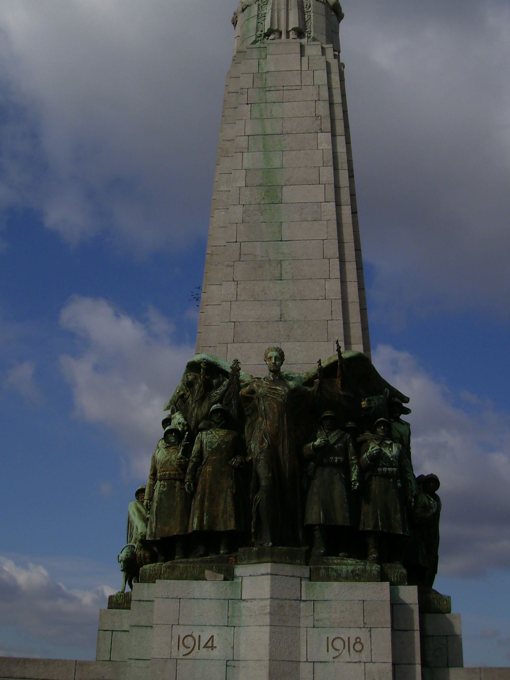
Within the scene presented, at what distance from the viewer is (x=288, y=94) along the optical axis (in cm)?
1567

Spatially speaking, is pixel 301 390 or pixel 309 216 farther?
pixel 309 216

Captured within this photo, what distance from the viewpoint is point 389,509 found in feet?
36.3

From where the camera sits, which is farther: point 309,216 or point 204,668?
point 309,216

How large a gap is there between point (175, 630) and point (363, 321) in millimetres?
6005

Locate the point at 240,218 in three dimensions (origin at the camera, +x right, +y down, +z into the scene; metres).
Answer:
(-0.26, -2.22, 14.52)

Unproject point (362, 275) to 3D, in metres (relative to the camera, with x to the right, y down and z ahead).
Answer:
(1.92, -1.15, 14.32)

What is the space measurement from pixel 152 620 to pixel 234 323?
4.99 m

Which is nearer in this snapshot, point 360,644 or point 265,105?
point 360,644

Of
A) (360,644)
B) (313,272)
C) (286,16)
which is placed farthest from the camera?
(286,16)

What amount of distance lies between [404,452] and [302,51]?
8.73m

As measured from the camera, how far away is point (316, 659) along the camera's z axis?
33.1 ft

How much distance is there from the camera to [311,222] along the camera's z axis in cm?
1438

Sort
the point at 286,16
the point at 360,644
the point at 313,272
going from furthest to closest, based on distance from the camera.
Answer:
the point at 286,16
the point at 313,272
the point at 360,644

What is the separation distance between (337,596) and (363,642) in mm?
609

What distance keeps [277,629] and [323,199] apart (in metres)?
7.63

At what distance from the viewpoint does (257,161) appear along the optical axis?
1501 cm

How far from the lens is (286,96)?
1566cm

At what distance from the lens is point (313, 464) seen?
1139cm

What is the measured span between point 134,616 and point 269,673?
2.09 metres

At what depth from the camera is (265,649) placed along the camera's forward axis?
10.0 meters

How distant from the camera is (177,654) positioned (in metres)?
10.3

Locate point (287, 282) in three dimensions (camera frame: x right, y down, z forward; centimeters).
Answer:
(56, -100, 1389)
